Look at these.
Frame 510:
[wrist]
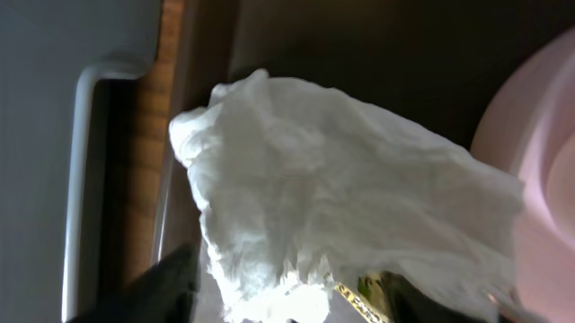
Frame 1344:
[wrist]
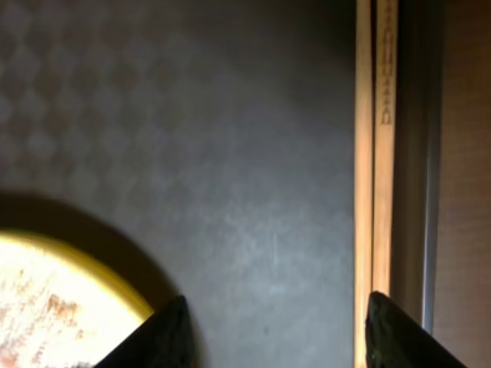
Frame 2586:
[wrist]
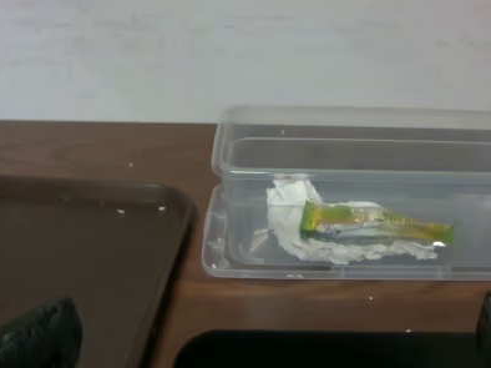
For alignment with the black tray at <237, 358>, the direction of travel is left.
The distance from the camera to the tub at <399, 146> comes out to four hundred eighteen millimetres.
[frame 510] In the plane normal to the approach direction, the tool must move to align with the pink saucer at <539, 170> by ninety millimetres to the right and twenty-six millimetres up.
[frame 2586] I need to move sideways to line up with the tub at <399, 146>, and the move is one hundred thirty-one millimetres to the right.
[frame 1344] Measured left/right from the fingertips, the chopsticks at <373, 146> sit forty-one millimetres to the right.
